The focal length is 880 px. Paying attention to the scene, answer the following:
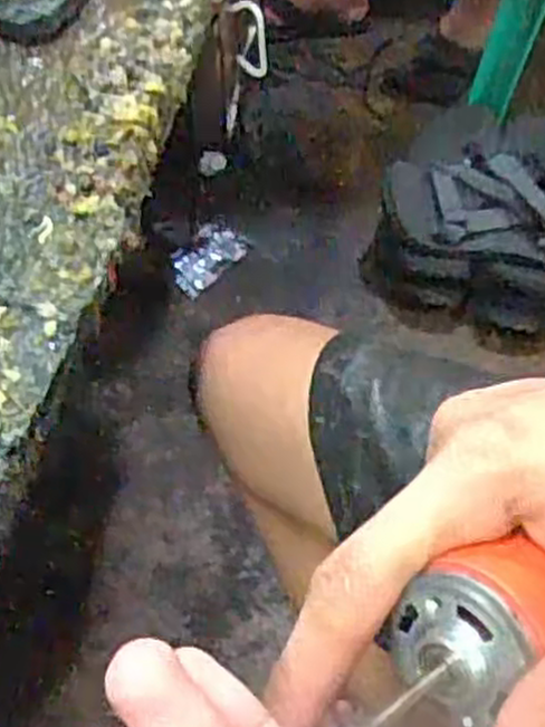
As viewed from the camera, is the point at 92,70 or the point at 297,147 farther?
the point at 297,147

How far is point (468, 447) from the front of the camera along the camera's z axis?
225mm

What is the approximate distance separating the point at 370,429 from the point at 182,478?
0.50 m

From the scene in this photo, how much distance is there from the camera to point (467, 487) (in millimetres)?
222

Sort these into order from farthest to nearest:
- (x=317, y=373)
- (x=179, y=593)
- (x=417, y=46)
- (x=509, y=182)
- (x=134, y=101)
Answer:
(x=417, y=46)
(x=509, y=182)
(x=179, y=593)
(x=317, y=373)
(x=134, y=101)

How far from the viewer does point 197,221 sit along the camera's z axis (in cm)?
120.6

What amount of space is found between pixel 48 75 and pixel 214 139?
0.80 meters

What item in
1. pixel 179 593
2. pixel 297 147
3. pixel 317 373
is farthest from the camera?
pixel 297 147

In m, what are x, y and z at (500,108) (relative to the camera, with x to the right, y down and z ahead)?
(0.343, -0.383, 1.316)

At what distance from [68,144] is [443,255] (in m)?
0.72

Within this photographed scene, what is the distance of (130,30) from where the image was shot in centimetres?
45.8

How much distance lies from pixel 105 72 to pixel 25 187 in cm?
8.1

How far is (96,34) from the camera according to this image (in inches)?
17.97

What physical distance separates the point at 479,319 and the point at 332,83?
0.53 metres

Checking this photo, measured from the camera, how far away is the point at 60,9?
1.492 ft

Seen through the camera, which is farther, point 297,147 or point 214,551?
point 297,147

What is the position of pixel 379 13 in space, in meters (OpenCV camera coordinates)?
(0.181, -0.592, 1.464)

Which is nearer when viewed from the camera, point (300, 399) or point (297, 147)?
point (300, 399)

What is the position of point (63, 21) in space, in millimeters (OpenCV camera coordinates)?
(-112, -182, 455)

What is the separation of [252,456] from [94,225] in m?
0.25

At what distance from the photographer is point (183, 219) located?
1.20 meters

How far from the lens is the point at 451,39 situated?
144.5 centimetres

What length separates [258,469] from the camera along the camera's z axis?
0.60m
